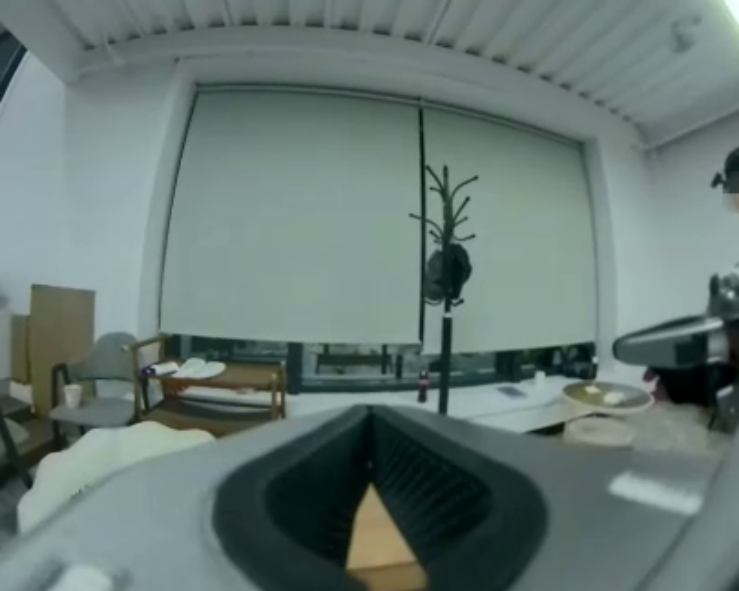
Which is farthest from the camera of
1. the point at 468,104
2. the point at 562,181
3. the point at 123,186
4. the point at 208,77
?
the point at 562,181

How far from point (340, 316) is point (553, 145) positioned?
94.15 inches

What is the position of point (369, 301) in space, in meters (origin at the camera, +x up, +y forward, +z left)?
(-0.041, 1.734, -0.001)

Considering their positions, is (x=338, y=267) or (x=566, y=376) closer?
(x=338, y=267)

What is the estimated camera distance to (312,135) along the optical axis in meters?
1.658

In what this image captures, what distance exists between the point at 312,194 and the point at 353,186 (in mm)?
268

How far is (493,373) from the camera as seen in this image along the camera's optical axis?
2119 millimetres

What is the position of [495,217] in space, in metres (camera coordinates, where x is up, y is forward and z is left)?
(0.560, 1.885, -0.934)

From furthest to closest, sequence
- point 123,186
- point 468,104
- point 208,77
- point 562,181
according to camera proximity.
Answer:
point 562,181 → point 468,104 → point 208,77 → point 123,186

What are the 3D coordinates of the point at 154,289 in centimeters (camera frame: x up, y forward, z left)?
(1.4, 143.9, 132.6)

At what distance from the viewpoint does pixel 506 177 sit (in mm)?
1909

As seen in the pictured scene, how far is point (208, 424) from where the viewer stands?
3.598ft

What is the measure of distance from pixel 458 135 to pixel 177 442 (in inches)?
98.63

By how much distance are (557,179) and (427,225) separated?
136.5 centimetres

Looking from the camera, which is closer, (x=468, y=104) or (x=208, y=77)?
(x=208, y=77)

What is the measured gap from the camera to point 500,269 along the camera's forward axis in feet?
6.203

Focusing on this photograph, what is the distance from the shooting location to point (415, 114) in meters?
1.784

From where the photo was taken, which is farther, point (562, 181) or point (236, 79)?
point (562, 181)

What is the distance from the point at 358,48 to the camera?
4.618 ft

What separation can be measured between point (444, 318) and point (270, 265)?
41.66 inches

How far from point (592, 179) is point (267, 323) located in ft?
9.810

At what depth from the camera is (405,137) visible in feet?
5.814

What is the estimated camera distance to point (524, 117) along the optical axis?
1.861 m
